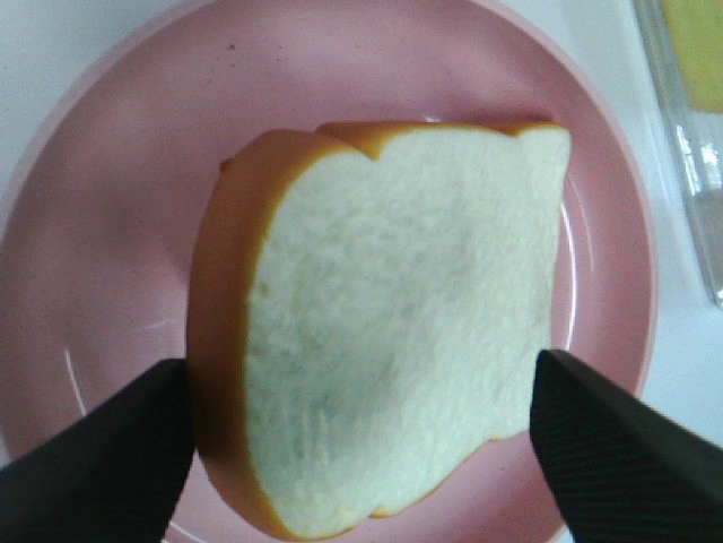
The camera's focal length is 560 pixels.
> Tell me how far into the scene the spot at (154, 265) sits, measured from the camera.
167 mm.
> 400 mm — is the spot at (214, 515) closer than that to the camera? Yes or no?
Yes.
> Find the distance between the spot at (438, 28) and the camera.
170 mm.
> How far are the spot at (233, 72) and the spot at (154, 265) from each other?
61 mm.
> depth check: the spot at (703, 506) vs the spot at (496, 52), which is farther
The spot at (496, 52).
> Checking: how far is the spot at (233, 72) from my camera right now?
162 mm.
